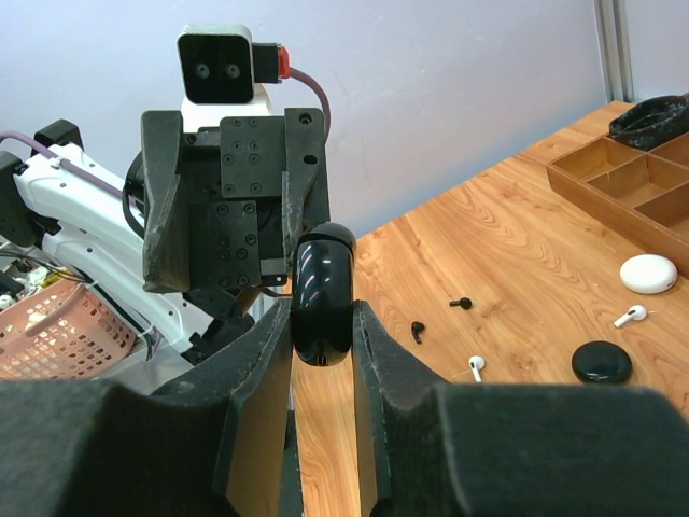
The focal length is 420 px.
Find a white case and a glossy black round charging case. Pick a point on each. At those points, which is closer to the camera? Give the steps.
White case: at (648, 274), depth: about 43.5 cm
Glossy black round charging case: at (323, 275), depth: about 13.2 cm
Compare the depths: 13.2 < 43.5
Answer: glossy black round charging case
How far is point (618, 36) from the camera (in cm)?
71.4
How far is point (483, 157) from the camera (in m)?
0.805
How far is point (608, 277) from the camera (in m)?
0.477
